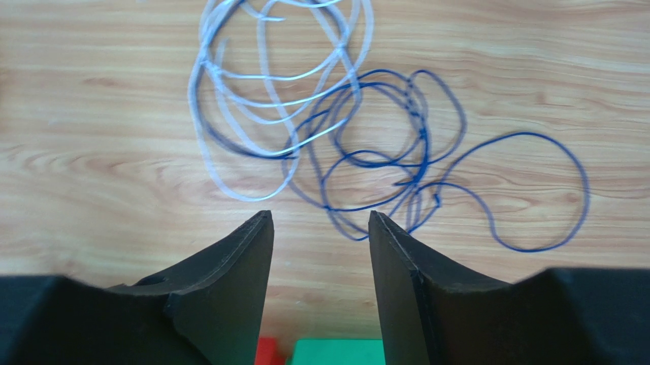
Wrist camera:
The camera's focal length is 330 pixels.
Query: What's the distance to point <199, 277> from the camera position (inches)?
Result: 3.0 inches
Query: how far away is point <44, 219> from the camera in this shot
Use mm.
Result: 287 millimetres
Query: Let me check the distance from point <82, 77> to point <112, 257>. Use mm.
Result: 156 millimetres
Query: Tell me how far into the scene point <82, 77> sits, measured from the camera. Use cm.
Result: 24.9 centimetres
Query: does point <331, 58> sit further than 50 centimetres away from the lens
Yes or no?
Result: no
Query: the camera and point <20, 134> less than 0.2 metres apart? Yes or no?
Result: no
